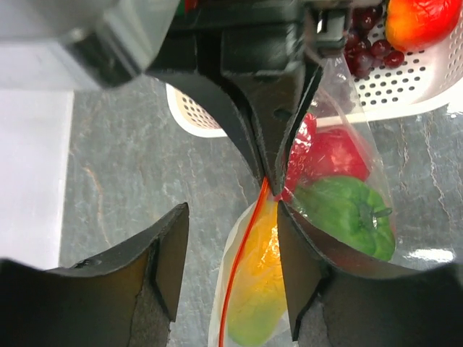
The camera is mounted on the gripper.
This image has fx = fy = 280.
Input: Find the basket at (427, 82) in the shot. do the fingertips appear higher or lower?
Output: Lower.
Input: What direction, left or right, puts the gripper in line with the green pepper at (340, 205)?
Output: Right.
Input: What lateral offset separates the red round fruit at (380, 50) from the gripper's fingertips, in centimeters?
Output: 16.5 cm right.
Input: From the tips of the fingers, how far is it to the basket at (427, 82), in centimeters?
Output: 31.1 cm.
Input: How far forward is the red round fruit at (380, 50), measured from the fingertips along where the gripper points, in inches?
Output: 9.0 in.
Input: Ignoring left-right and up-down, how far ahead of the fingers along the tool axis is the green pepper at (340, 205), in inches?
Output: 1.5 in.
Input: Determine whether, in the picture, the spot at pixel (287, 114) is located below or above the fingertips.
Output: Above.
